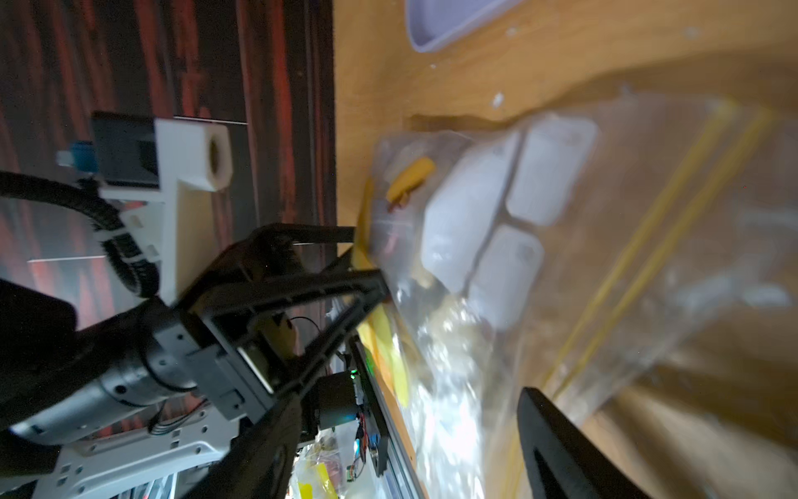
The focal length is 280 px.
From the tips of the fingers, how far forward along the approach axis is the lilac tray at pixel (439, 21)? about 13.5 centimetres
How much up or down, in gripper terms, separates the jaws' aim from the lilac tray? 12.5 centimetres up
What lateral offset separates the lilac tray from the gripper's fingertips? 1.8 centimetres right
